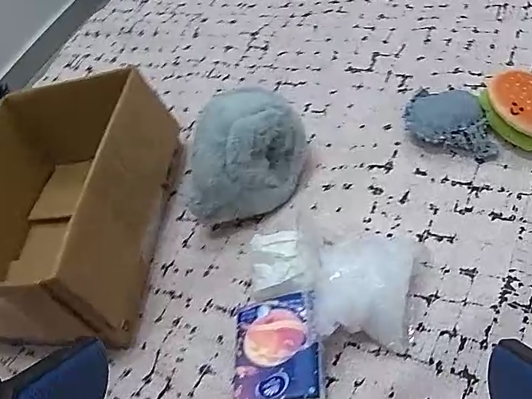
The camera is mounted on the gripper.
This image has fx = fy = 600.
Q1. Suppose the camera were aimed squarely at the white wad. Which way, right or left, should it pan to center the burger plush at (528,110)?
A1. right

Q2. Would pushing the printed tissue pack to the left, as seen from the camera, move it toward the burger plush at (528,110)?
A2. no

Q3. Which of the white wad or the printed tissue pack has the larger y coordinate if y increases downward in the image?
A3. the printed tissue pack

